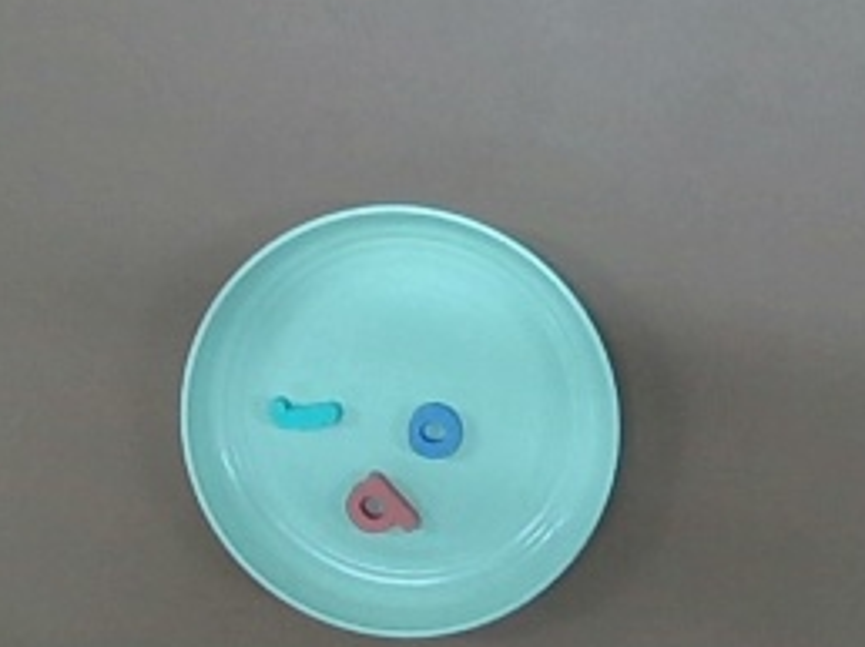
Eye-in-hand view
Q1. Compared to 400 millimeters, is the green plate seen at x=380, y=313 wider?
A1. No.

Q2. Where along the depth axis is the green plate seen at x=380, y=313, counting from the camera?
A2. Approximately 593 millimeters.

